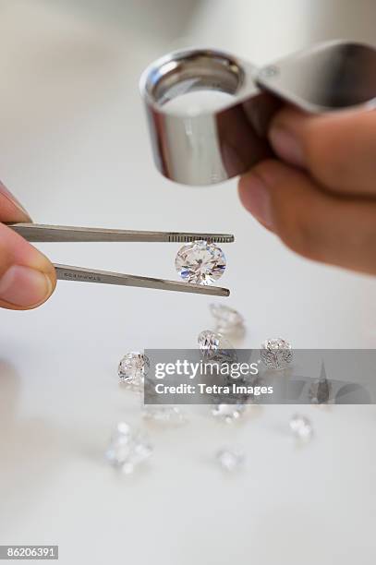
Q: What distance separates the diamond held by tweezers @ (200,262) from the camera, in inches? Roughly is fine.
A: Approximately 13 inches.
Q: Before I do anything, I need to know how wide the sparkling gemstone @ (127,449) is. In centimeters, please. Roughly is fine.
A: I'd estimate 1 centimeter.
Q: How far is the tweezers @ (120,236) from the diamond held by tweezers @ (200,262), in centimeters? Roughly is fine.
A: Around 2 centimeters, point to point.
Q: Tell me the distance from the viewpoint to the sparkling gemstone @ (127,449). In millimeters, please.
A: I'd say 321 millimeters.
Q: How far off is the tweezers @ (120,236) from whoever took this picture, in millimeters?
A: That's 325 millimeters.
